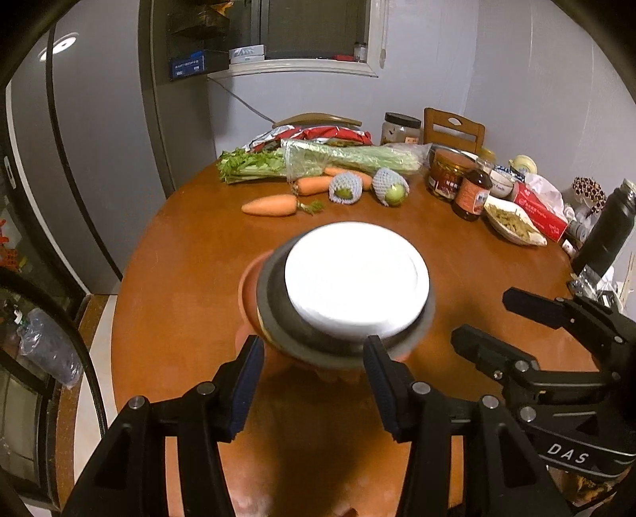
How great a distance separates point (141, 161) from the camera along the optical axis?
599 millimetres

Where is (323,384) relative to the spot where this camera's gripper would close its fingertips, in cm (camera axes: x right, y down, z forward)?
(0.7, 6.1, 7.5)

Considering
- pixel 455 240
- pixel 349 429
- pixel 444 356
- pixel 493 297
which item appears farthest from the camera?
pixel 455 240

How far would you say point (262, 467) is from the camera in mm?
150

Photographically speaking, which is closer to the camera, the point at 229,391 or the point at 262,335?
the point at 229,391

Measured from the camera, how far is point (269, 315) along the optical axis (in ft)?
0.58

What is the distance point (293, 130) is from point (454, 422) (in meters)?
0.60

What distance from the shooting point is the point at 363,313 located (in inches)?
6.18

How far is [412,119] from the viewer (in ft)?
1.55

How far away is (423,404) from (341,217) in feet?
1.12

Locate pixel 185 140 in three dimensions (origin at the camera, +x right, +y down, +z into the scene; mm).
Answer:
(-563, -590, 818)

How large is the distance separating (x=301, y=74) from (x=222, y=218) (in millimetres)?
1138

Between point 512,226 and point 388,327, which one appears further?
point 512,226

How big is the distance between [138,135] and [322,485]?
93.5 centimetres

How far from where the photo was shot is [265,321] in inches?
6.80

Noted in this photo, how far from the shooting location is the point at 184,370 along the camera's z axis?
0.663 feet

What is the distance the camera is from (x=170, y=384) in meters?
0.19

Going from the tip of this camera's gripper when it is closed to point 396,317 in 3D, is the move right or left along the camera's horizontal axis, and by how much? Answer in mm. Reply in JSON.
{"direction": "right", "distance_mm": 54}

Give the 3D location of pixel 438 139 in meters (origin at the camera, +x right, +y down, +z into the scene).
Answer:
(0.651, -0.734, 1.026)

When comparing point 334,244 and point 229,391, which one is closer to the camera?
point 229,391

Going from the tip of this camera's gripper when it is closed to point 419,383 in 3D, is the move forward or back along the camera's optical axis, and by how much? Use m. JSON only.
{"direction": "back", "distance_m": 0.054}

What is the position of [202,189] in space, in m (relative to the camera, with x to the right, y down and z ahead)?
(-0.231, -0.179, 0.434)

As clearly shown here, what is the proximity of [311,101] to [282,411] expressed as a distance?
4.601 ft

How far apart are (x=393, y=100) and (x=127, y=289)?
1.50m

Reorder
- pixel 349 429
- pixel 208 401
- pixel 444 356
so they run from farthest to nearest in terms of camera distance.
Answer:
1. pixel 444 356
2. pixel 349 429
3. pixel 208 401

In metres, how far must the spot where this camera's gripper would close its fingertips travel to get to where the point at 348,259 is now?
0.08

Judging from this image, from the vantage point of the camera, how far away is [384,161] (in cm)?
41.1
